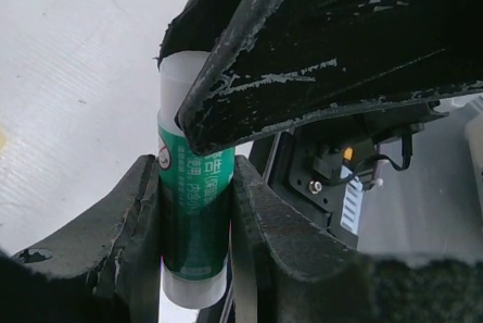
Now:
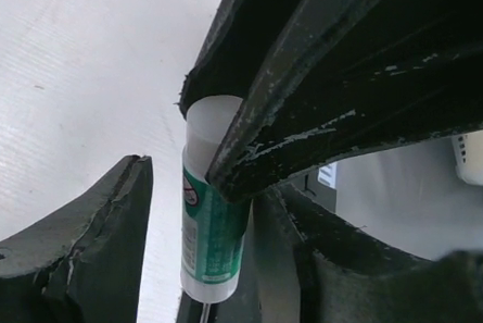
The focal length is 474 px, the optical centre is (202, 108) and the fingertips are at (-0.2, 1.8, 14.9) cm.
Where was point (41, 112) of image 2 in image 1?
[82, 125]
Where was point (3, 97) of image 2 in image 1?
[49, 107]
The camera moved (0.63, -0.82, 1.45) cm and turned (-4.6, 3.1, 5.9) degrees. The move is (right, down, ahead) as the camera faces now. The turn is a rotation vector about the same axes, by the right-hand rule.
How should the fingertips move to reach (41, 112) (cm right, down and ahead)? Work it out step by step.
Match in image 1: (82, 125)
Lens distortion: small
With the camera's turn undone = (82, 125) rotated by (4.6, -3.1, -5.9) degrees = (55, 101)
Shift in x = 55 - 41 = 14 px
Pixels from centre = 55 - 202 = -147 px
Depth = (focal length · move right - pixels from centre · move ahead) / shift = (474 · 0.63 - (-147) · 1.45) / 14 = (298.62 - (-213.15)) / 14 = 511.77 / 14 = 36.6 cm
Right of the camera = (x - centre x) · depth / focal length = (41 - 202) · 36.6 / 474 = -12.4 cm
Down from the camera = (y - centre y) · depth / focal length = (112 - 108) · 36.6 / 474 = 0.3 cm
Offset = (right, down, depth) - fingertips = (-12.4, 0.3, 36.6) - (-0.2, 1.8, 14.9) = (-12.2, -1.5, 21.7) cm
Between the fingers? no
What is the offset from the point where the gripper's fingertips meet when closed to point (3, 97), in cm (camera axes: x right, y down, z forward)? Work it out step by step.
Match in image 1: (49, 107)
Lens distortion: small
With the camera's turn undone = (49, 107) rotated by (4.6, -3.1, -5.9) degrees = (19, 86)
Shift in x = 19 - 3 = 16 px
Pixels from centre = 19 - 202 = -183 px
Depth = (focal length · move right - pixels from centre · move ahead) / shift = (474 · 0.63 - (-183) · 1.45) / 16 = (298.62 - (-265.35)) / 16 = 563.97 / 16 = 35.2 cm
Right of the camera = (x - centre x) · depth / focal length = (3 - 202) · 35.2 / 474 = -14.8 cm
Down from the camera = (y - centre y) · depth / focal length = (97 - 108) · 35.2 / 474 = -0.8 cm
Offset = (right, down, depth) - fingertips = (-14.8, -0.8, 35.2) - (-0.2, 1.8, 14.9) = (-14.6, -2.6, 20.3) cm
Between the fingers? no
